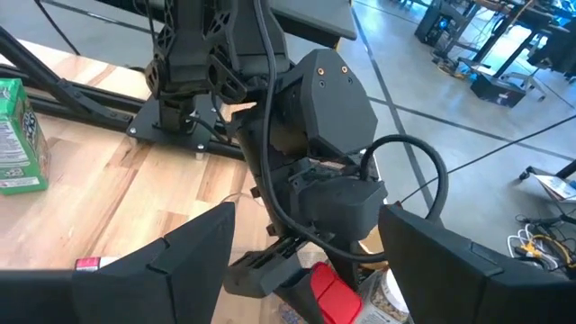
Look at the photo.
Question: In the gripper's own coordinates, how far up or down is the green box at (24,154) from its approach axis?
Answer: 49 millimeters down

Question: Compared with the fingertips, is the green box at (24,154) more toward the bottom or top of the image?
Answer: top

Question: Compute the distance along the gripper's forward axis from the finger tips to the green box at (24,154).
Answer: approx. 211 millimeters

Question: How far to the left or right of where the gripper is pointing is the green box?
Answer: 304 millimeters left

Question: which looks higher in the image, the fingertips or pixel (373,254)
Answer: the fingertips

